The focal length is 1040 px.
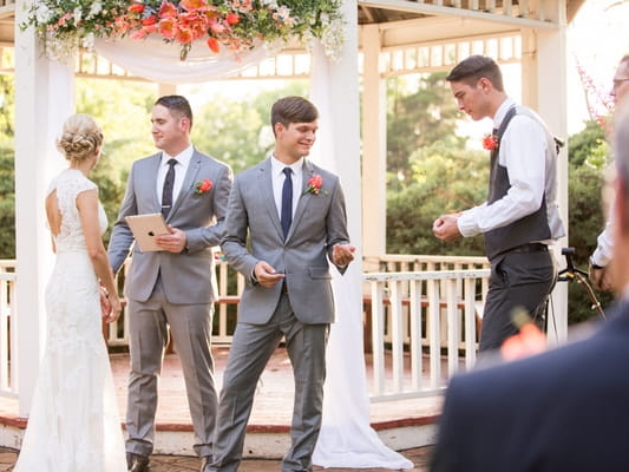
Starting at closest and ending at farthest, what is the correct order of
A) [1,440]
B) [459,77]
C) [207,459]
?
[459,77] → [207,459] → [1,440]

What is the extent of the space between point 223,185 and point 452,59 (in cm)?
558

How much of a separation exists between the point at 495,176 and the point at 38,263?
3104 millimetres

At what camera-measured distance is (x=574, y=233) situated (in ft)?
34.4

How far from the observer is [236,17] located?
5.95 m

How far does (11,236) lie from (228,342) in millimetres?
6047

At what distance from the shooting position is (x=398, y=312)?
6724mm

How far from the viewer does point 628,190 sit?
3.65 ft

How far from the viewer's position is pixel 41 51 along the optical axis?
6.32m

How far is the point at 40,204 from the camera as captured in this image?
6.34 m

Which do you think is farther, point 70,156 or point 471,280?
point 471,280

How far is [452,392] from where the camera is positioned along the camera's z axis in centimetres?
115

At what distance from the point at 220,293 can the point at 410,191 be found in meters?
4.10

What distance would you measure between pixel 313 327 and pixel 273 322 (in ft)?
0.66

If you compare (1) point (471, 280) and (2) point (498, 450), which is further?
(1) point (471, 280)

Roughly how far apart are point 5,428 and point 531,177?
154 inches

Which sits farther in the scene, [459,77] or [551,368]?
[459,77]

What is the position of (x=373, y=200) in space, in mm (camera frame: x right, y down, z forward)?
(570, -348, 10033)

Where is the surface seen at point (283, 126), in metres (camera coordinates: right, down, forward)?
(-0.15, -0.53, 5.04)

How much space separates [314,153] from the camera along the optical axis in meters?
6.27

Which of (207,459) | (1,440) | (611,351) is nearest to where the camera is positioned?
(611,351)

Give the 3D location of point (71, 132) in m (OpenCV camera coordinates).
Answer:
(-1.15, -0.49, 4.88)

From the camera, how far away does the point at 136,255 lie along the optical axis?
563 cm
